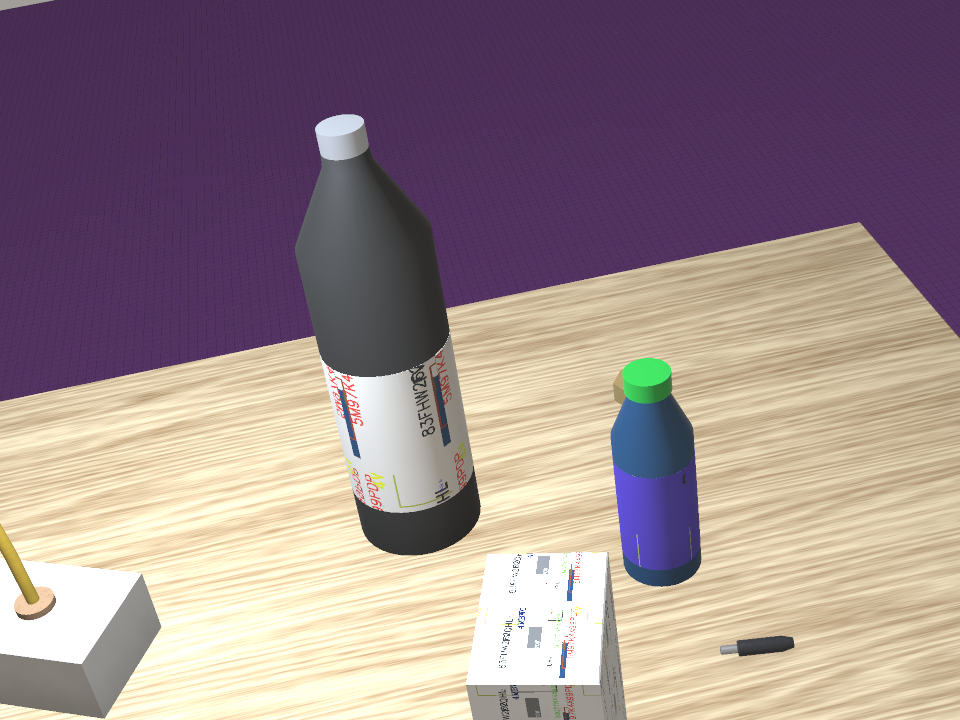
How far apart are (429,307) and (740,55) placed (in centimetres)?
319.2

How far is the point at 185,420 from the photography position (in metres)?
1.158

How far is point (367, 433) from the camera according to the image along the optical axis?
36.50 inches

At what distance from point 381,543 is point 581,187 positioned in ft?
8.095

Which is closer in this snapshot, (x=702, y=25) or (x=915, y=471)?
(x=915, y=471)

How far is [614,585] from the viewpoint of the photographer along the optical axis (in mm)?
933

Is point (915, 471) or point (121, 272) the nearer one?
point (915, 471)

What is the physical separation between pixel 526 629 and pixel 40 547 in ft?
1.633

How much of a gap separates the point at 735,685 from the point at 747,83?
10.100 ft

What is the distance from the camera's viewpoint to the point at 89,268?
11.071 ft

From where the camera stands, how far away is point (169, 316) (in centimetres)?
313.6

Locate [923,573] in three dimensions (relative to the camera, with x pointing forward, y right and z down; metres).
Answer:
(0.904, 0.286, 0.138)

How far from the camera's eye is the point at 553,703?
0.672 m

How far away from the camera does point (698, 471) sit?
1.017 meters

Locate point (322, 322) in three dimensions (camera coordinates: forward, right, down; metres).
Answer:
(0.889, -0.100, -0.024)

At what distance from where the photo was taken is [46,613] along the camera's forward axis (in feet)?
2.967
